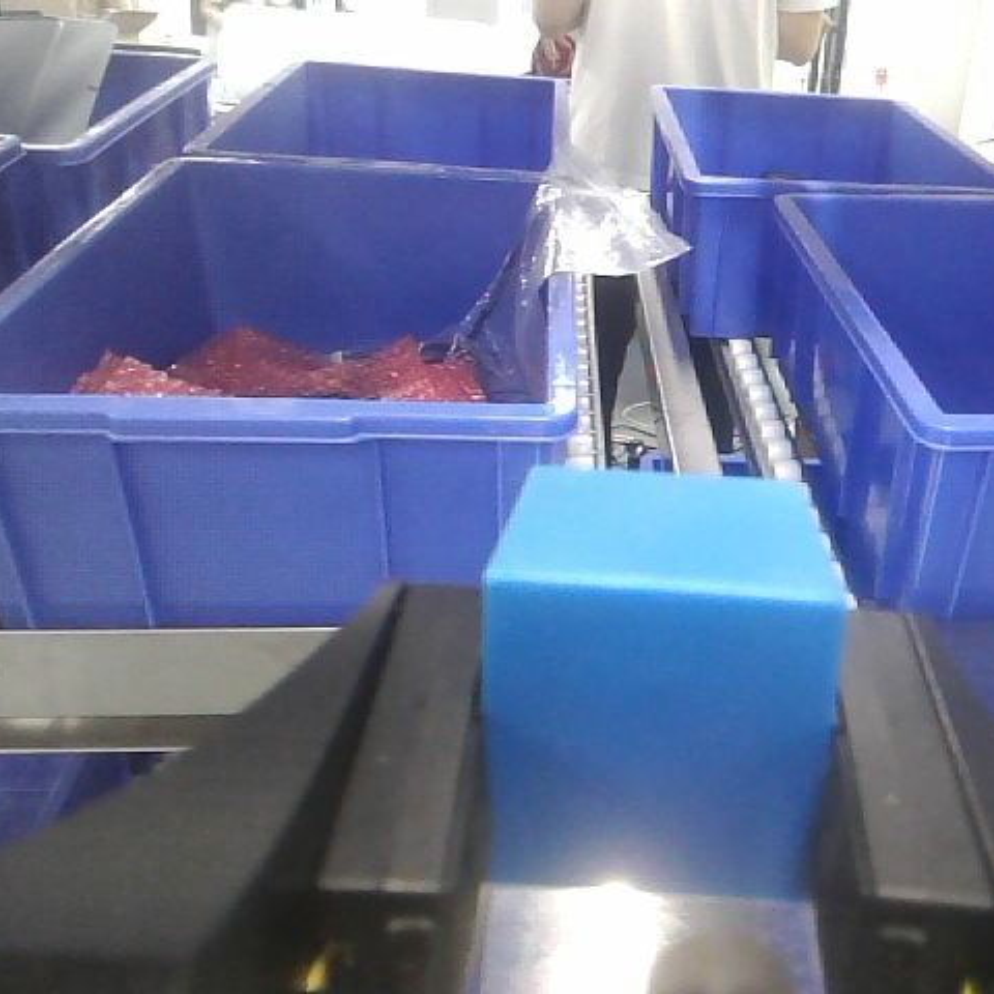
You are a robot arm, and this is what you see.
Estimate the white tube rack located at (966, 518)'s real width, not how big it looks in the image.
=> Not in frame
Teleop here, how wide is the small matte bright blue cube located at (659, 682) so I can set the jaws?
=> Approx. 3.2 cm
